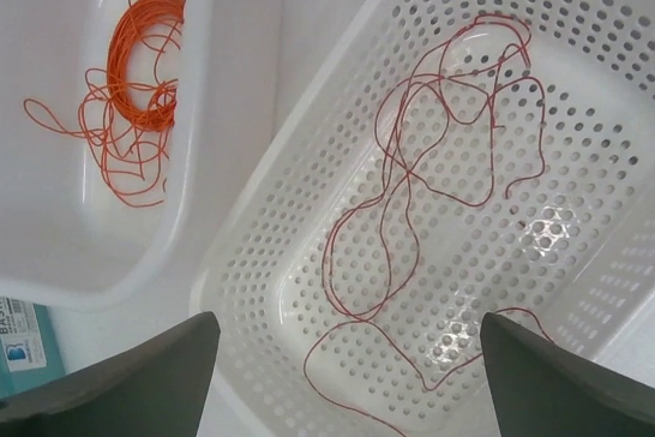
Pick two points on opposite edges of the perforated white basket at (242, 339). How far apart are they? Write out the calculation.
True size ≈ 23.9 cm
Opposite edges: (318, 76), (618, 337)
Size in pixels = √((618 − 318)² + (337 − 76)²) = 398 px
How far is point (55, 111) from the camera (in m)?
0.46
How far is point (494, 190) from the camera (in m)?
0.35
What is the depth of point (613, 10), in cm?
26.5
